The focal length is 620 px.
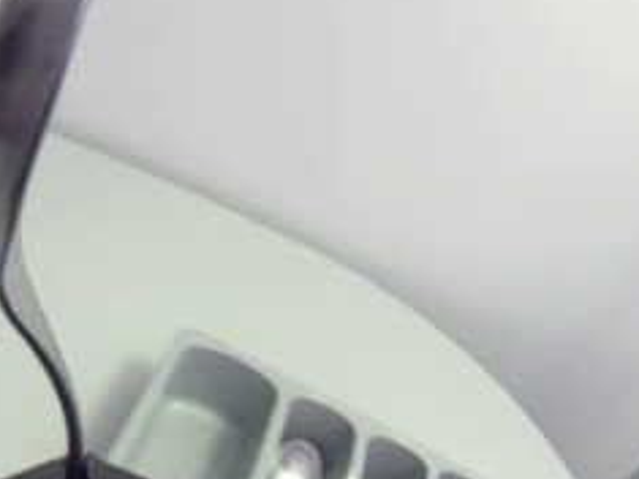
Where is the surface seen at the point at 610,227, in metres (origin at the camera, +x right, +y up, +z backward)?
(0.374, 0.025, -0.718)

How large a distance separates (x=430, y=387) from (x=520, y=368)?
0.26 metres

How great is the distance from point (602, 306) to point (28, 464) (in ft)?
2.33

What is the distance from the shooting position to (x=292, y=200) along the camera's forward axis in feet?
2.46

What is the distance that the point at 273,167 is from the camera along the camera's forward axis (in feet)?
2.41

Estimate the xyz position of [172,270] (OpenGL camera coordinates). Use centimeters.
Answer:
(-14.1, -3.0, -58.0)

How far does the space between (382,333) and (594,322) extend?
1.082 feet

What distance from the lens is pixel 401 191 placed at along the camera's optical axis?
73.4 centimetres

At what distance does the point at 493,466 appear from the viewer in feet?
1.89

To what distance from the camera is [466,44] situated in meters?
0.65

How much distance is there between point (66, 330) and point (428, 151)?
45.1 cm

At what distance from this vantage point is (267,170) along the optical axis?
73.6 cm

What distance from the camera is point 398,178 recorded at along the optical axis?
0.73 m

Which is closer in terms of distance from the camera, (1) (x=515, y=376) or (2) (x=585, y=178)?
(2) (x=585, y=178)

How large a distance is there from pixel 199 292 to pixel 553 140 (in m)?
0.44

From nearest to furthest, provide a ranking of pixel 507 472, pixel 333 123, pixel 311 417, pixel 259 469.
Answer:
1. pixel 259 469
2. pixel 311 417
3. pixel 507 472
4. pixel 333 123

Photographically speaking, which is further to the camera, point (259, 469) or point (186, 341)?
point (186, 341)

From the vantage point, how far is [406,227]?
2.467ft

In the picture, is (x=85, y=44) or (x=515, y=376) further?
(x=515, y=376)

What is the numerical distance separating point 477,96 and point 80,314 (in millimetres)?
483

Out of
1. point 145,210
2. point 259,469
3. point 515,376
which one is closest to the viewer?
point 259,469

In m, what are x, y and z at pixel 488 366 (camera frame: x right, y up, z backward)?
(0.241, -0.161, -0.825)

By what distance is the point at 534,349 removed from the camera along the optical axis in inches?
31.73
